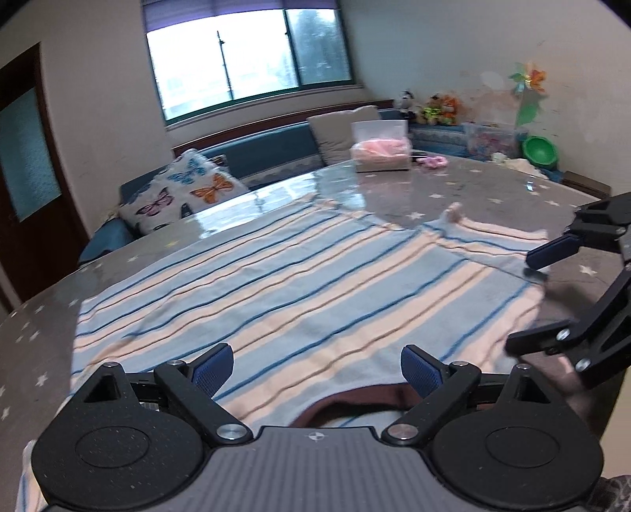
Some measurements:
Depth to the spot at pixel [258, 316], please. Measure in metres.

0.26

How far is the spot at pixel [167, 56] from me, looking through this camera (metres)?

1.82

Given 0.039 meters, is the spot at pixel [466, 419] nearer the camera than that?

Nope.

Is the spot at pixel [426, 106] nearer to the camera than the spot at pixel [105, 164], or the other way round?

spot at pixel [105, 164]

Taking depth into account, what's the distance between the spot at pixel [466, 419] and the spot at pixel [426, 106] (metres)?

2.66

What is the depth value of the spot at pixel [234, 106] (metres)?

2.22

